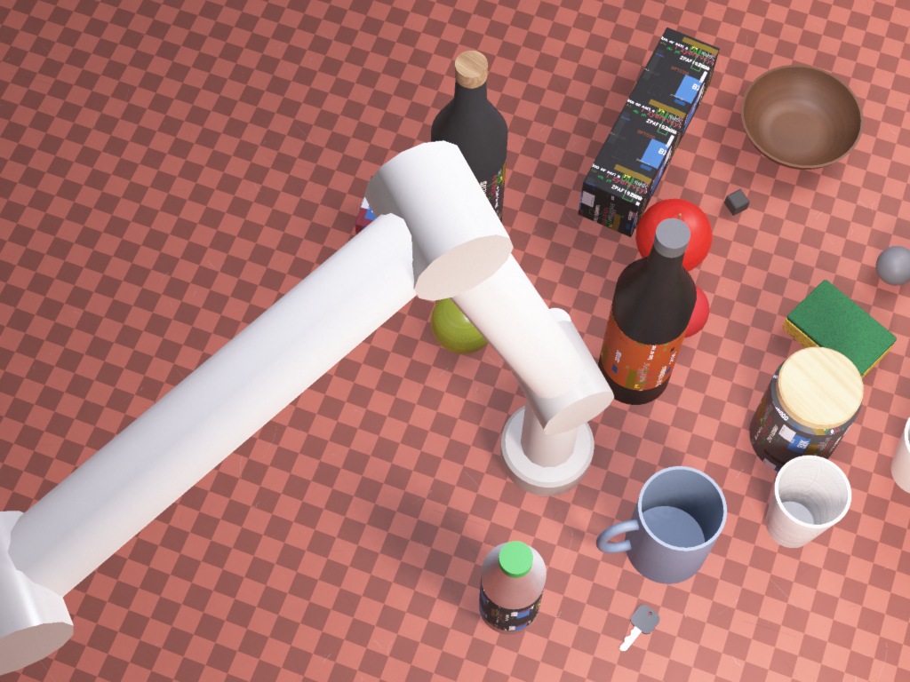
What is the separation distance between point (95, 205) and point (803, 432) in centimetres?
79.8

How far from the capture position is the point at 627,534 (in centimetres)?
147.0

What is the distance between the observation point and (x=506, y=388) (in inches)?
61.50

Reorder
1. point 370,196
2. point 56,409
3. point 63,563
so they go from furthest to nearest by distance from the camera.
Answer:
point 56,409 > point 370,196 > point 63,563

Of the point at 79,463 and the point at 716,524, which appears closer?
the point at 716,524

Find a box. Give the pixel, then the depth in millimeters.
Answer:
(648, 131), 1610 millimeters

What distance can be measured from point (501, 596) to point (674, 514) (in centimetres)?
24.2

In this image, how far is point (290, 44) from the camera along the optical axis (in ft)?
5.712

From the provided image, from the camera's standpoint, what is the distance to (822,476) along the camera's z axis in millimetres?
1446

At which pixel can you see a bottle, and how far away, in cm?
[649, 318], 137.9 cm

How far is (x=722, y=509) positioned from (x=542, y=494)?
0.193m

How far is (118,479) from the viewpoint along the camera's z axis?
0.909 m

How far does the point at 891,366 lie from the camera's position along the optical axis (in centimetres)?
157.5

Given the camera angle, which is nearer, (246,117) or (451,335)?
(451,335)

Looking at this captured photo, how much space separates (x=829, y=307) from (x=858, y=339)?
0.045m

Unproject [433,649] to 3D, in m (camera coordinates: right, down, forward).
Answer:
(-0.021, 0.298, 1.448)

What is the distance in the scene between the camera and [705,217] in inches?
62.14

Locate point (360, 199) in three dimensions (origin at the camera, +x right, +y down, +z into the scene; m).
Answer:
(-0.105, -0.157, 1.656)

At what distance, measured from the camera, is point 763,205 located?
5.431 ft
